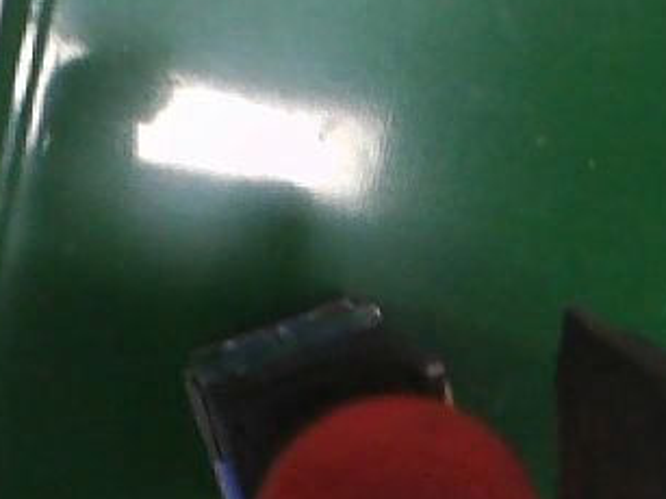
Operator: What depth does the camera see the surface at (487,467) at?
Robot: That's 13.3 cm.
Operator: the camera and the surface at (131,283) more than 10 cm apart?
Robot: Yes.
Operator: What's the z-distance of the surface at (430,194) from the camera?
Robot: I'd say 21.0 cm.
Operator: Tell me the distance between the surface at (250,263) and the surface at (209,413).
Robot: roughly 3.8 cm
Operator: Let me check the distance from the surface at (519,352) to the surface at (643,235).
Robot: Roughly 3.4 cm.
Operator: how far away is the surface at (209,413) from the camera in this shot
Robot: About 17.4 cm from the camera.
